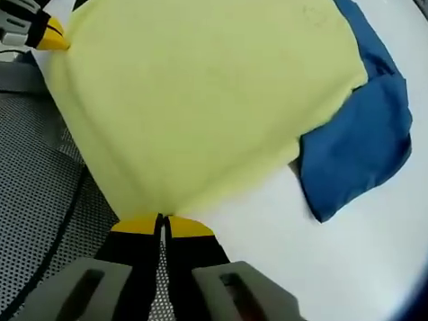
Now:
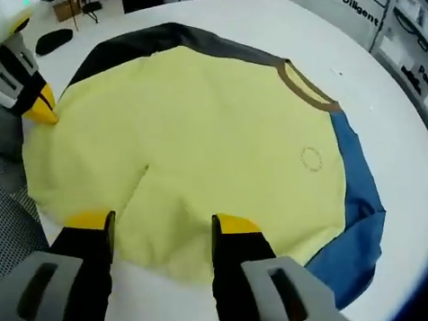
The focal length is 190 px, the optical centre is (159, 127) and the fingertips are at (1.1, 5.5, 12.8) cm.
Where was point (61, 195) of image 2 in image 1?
[91, 100]
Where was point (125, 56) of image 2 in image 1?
out of view
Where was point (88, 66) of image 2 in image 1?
out of view
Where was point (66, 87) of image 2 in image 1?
[70, 15]
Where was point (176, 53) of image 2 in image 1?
out of view
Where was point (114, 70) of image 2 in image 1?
out of view
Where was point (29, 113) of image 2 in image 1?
[42, 44]
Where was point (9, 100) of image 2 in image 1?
[21, 37]
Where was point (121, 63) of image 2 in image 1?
out of view
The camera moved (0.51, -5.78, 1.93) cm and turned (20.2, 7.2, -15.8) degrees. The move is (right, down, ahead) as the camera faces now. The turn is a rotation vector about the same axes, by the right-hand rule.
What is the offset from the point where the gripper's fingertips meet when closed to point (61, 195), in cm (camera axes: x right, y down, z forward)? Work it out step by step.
Same point in image 1: (91, 100)
Lens distortion: too large to triangulate
Depth ~ 16.6 cm
Right of the camera ~ -10.0 cm
Down from the camera ~ 6.9 cm
Offset = (right, down, depth) - fingertips = (-10.0, 6.9, 16.6) - (1.1, 5.5, 12.8) = (-11.1, 1.4, 3.8) cm
Between the fingers? no
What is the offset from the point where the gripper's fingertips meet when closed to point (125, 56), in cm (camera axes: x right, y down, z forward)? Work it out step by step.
Same point in image 1: out of view, so can't triangulate
Depth ~ 28.7 cm
Right of the camera ~ -5.5 cm
Down from the camera ~ -11.5 cm
Offset = (right, down, depth) - fingertips = (-5.5, -11.5, 28.7) - (1.1, 5.5, 12.8) = (-6.6, -17.0, 15.9) cm
Between the fingers? no
